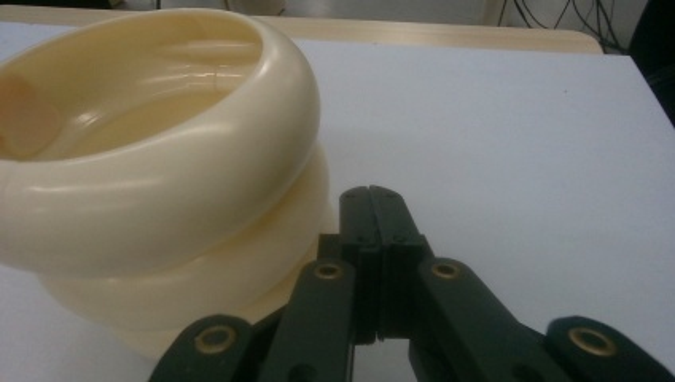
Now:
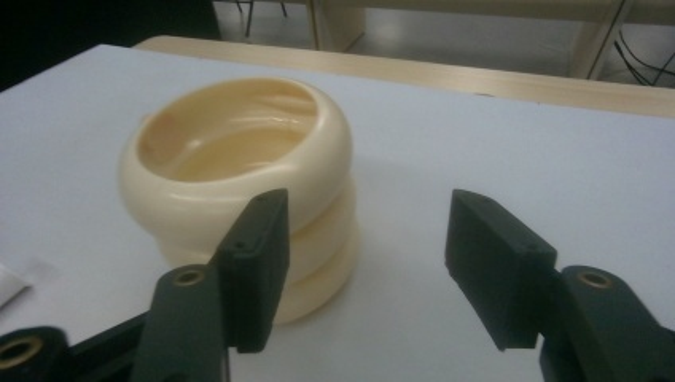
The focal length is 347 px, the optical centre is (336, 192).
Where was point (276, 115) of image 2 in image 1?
moved
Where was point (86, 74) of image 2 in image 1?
out of view
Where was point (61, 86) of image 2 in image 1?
out of view
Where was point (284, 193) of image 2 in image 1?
moved
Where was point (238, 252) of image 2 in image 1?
on the gripper
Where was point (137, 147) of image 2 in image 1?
out of view
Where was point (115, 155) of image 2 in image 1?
out of view
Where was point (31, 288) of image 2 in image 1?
out of view
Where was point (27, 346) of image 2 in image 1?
on the gripper
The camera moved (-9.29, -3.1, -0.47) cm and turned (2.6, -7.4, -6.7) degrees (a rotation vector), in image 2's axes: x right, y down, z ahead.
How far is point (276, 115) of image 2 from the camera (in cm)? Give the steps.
Match in image 1: it moved, so can't triangulate
Estimated depth ≈ 18.6 cm
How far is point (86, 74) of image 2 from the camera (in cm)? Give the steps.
Match in image 1: out of view, so can't triangulate
Estimated depth ≈ 44.1 cm
